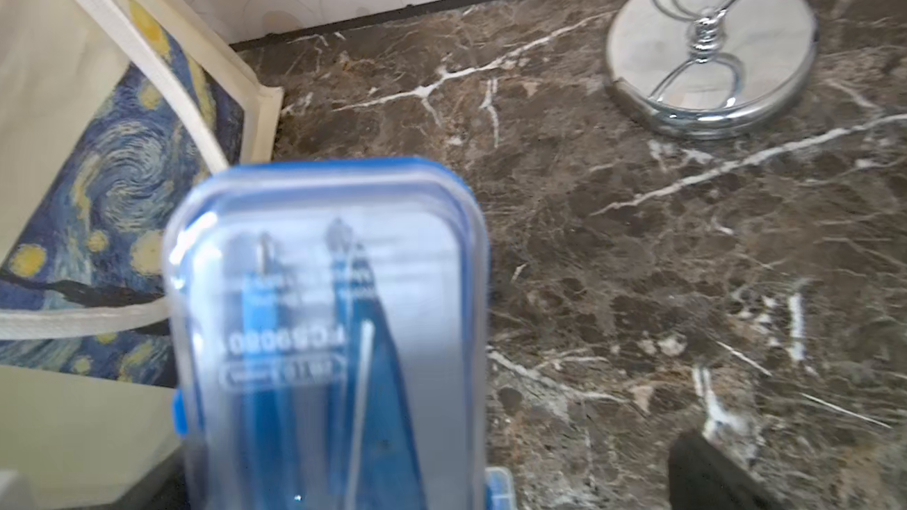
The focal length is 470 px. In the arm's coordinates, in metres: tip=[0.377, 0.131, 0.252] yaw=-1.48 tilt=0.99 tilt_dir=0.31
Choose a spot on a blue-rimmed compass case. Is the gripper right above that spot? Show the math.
Blue-rimmed compass case: at (327, 262)
Where the gripper would land: (560, 466)
Gap right in the picture ≈ -0.003 m
Gap up in the picture ≈ 0.024 m
Picture right, in the arm's axes = (cos(yaw), sin(yaw)) = (cos(-1.48), sin(-1.48)) = (0.091, -0.996)
Picture up, in the arm's axes = (-sin(yaw), cos(yaw)) = (0.996, 0.091)
Move = gap right * picture right + gap up * picture up = -0.003 * (0.091, -0.996) + 0.024 * (0.996, 0.091) = (0.024, 0.005) m
Goal = tip + move = (0.377, 0.131) + (0.024, 0.005) = (0.401, 0.136) m
Distance to move = sqrt(0.024^2 + 0.005^2) = 0.025 m
Lined up (within 0.02 m)? 0.025 >= 0.02, so no
